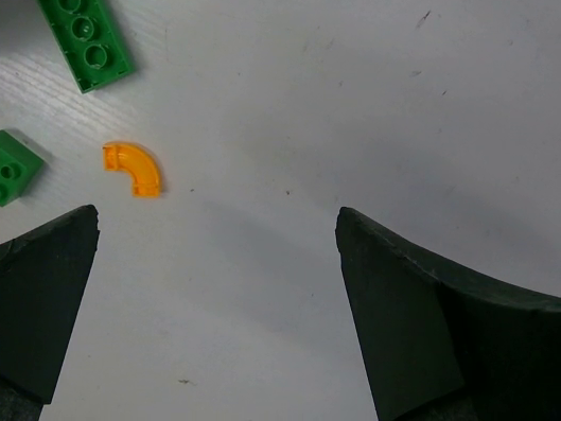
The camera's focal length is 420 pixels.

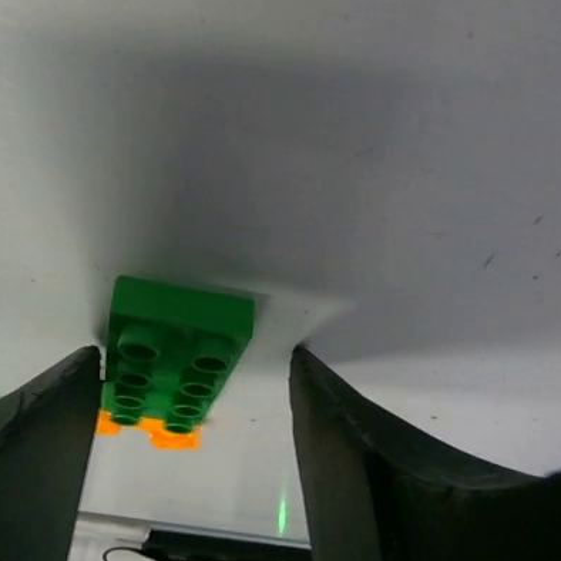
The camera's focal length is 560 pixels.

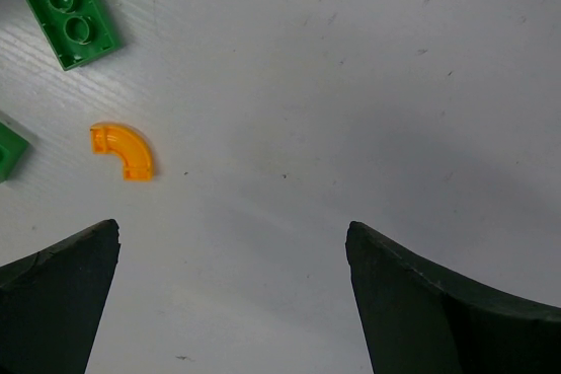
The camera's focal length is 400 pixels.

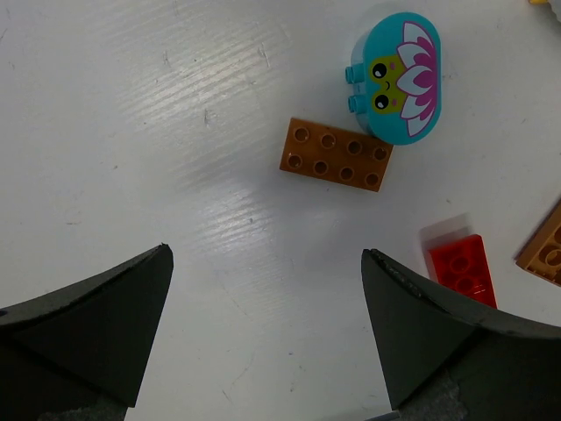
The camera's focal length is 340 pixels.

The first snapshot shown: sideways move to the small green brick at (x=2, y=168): 12.7 centimetres to the left.
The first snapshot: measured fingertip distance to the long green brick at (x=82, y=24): 14.7 centimetres.
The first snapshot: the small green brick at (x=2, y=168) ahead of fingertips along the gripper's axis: 6.9 centimetres.
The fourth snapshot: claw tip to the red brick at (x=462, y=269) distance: 14.1 centimetres.
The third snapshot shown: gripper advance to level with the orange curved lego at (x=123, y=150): 7.7 centimetres.
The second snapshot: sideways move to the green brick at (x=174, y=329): 0.3 centimetres to the left.
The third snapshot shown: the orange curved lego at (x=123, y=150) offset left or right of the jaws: 6.5 centimetres to the left.
